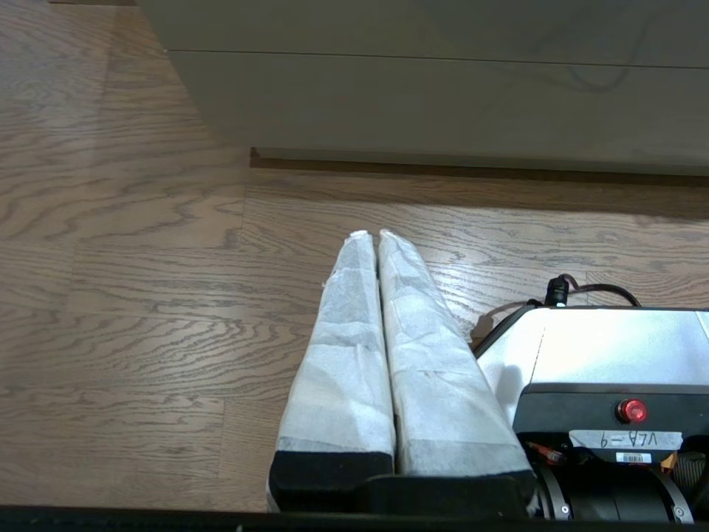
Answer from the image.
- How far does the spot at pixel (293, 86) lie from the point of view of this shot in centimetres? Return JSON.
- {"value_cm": 62.9}
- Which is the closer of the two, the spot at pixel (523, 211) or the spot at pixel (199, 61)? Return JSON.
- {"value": "spot at pixel (199, 61)"}
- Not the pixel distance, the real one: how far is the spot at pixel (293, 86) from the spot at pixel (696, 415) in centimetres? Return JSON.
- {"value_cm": 63.0}
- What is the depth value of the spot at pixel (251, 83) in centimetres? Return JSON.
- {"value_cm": 62.7}
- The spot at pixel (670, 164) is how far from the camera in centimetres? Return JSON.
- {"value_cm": 82.5}
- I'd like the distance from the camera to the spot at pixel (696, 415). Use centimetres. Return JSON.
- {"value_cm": 58.6}
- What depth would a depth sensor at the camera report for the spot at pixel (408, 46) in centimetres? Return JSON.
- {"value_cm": 54.5}
